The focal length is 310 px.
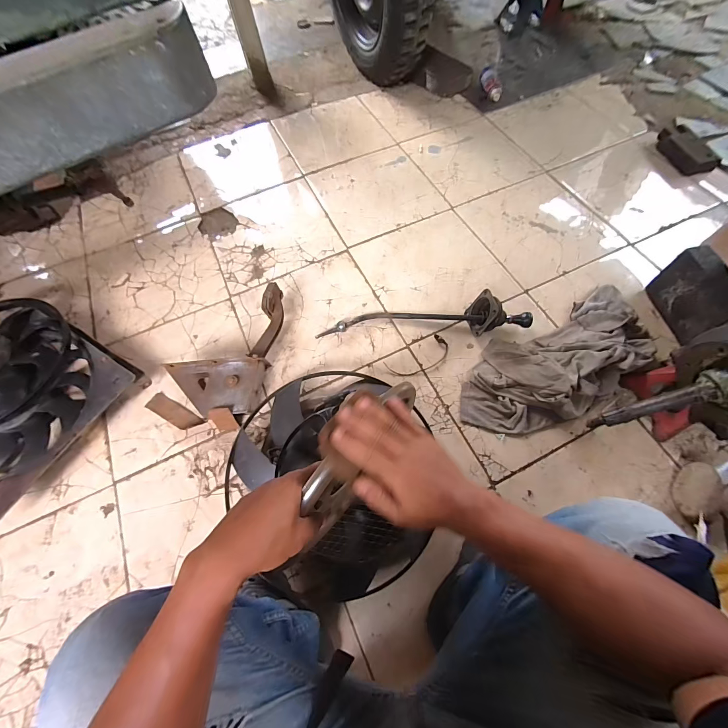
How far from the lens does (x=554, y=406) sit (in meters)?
0.752

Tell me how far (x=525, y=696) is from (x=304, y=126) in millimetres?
1623

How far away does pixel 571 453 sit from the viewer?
2.402 feet

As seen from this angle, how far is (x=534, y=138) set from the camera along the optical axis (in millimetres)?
1157

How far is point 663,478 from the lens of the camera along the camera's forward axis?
2.279ft

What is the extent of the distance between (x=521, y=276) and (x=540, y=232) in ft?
0.628

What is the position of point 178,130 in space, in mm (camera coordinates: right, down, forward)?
(-746, -940, 1259)

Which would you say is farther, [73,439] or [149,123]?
[73,439]

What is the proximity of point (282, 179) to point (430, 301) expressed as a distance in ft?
2.410

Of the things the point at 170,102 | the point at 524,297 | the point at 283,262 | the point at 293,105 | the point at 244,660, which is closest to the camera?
the point at 244,660

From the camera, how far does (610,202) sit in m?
1.126

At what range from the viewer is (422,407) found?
0.800 m

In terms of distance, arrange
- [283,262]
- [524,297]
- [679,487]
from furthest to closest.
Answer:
[283,262]
[524,297]
[679,487]

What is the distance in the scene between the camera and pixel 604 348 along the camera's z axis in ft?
2.525

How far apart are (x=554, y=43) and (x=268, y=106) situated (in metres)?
1.265

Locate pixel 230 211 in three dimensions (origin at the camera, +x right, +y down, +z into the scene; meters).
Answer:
(-0.469, -0.535, 1.094)

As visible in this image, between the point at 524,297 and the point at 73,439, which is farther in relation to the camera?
the point at 524,297

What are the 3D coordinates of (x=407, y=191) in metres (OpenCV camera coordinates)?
(0.153, -0.607, 1.098)

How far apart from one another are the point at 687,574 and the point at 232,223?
127.8 cm

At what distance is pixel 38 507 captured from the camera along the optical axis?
2.300 feet

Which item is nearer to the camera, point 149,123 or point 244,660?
point 244,660

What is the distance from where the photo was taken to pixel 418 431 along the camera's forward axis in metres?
0.352

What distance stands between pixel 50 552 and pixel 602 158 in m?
1.938
